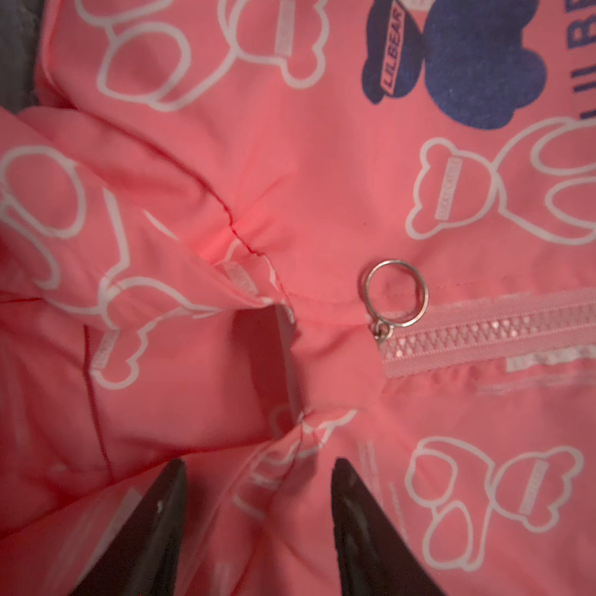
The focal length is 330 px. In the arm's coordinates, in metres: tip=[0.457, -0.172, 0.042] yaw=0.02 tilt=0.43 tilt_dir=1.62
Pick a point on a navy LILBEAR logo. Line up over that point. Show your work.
Navy LILBEAR logo: pixel (486, 75)
Where the gripper would land: (255, 472)
Gap right in the picture ≈ 0.073 m
Gap up in the picture ≈ 0.113 m
Picture right, in the arm's axes = (cos(yaw), sin(yaw)) = (cos(0.02), sin(0.02)) = (1.000, 0.020)
Picture up, in the arm's axes = (-sin(yaw), cos(yaw)) = (-0.020, 1.000)
Move = gap right × picture right + gap up × picture up = 0.073 × (1.000, 0.020) + 0.113 × (-0.020, 1.000) = (0.071, 0.114) m
New position = tip + move = (0.457, -0.172) + (0.071, 0.114) = (0.528, -0.058) m
Distance to move = √(0.071² + 0.114²) = 0.134 m
Lined up before moving (within 0.02 m)? 0.134 ≥ 0.02, so no
